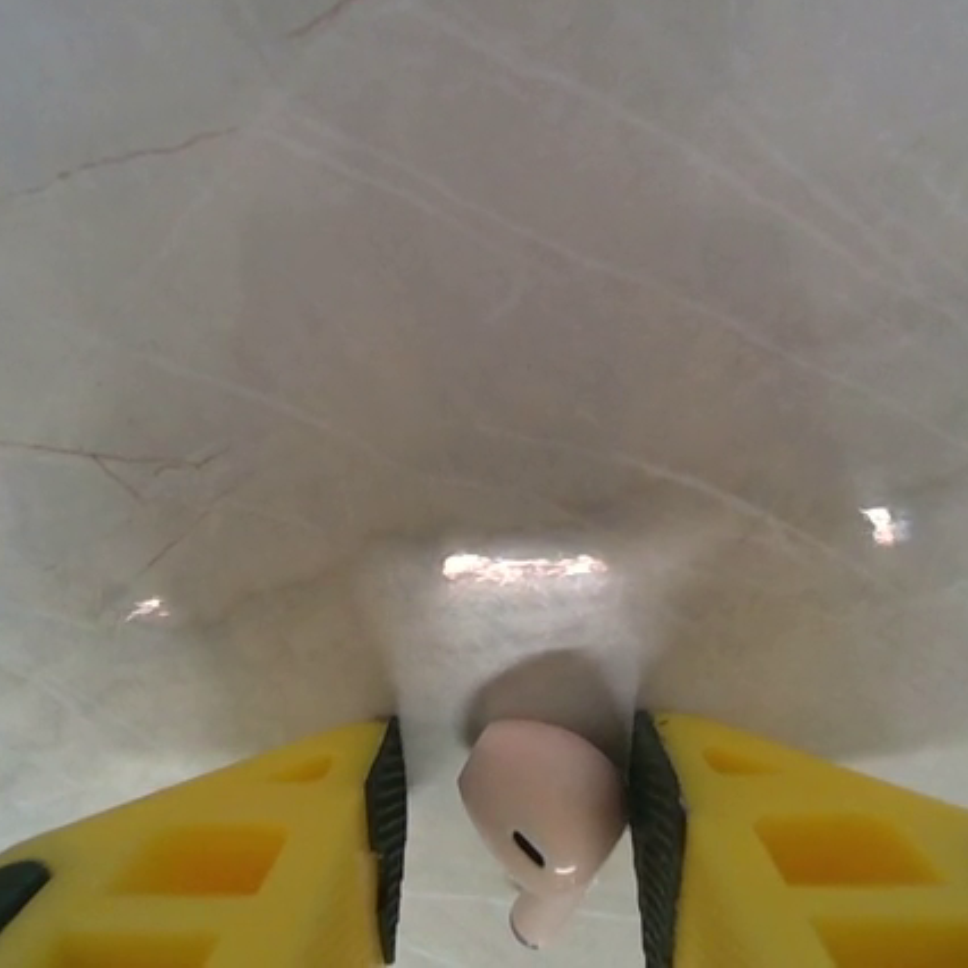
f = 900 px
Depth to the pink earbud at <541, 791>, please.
approximately 0.08m
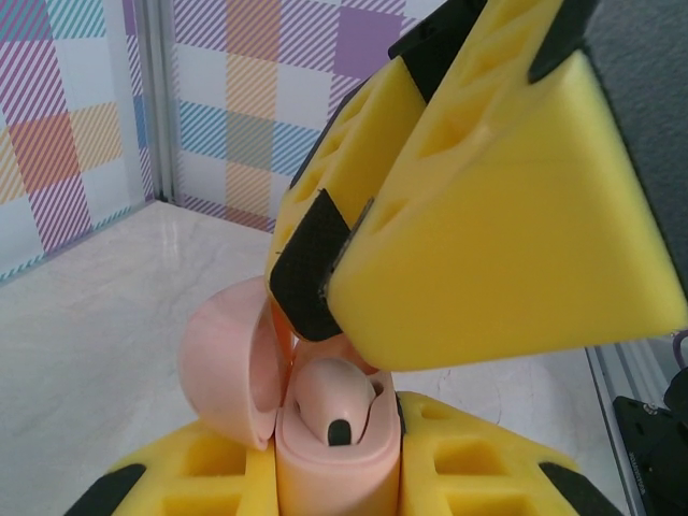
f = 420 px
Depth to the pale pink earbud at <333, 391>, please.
approximately 0.07m
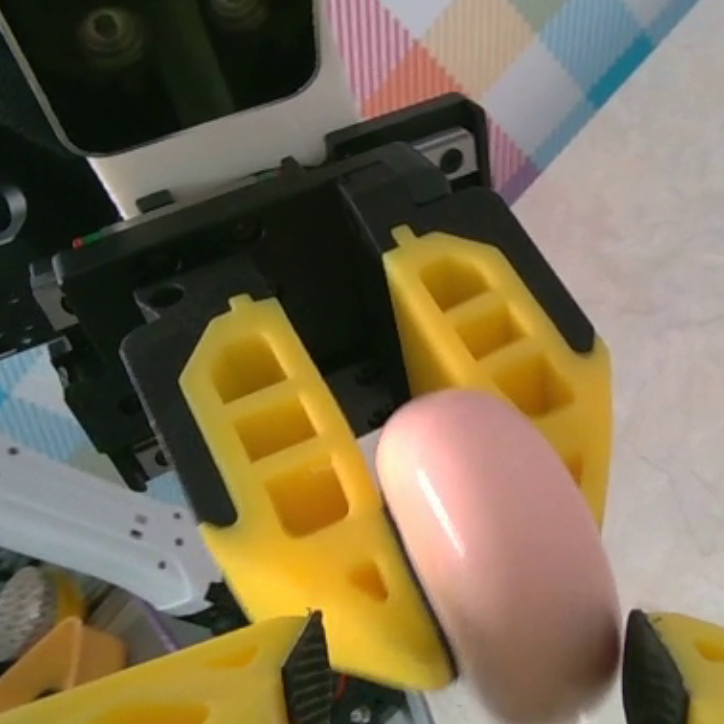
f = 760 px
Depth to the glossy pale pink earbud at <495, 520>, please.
approximately 0.09m
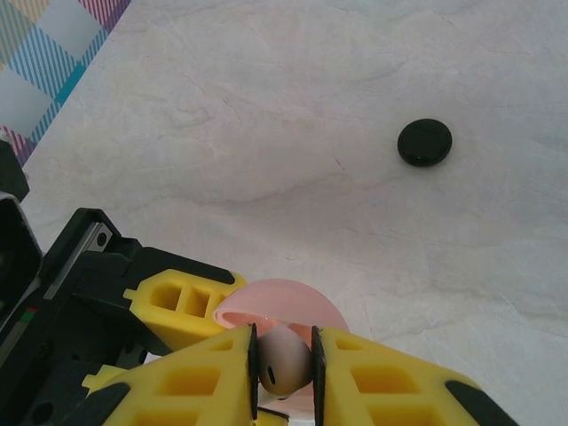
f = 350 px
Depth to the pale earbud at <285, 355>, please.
approximately 0.08m
